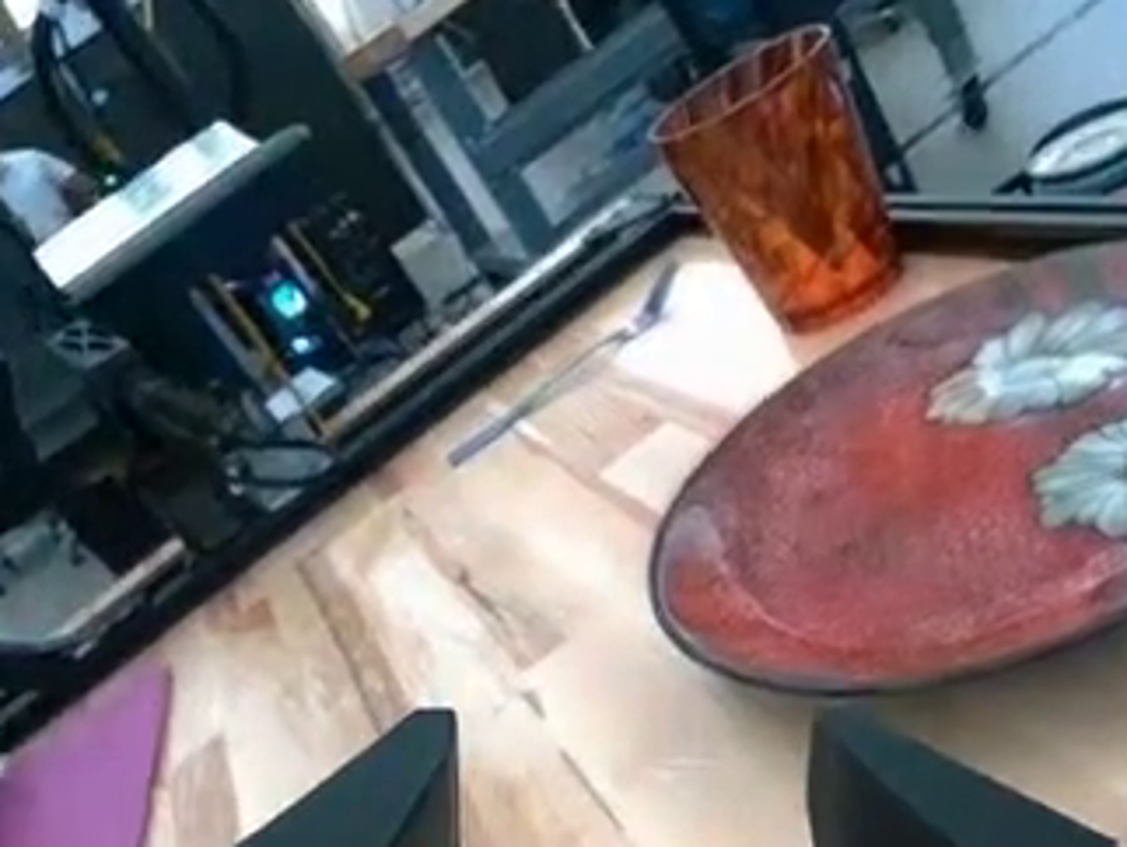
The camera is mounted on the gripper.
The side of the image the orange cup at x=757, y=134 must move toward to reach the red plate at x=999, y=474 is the right.
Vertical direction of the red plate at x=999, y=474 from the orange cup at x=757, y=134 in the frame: down
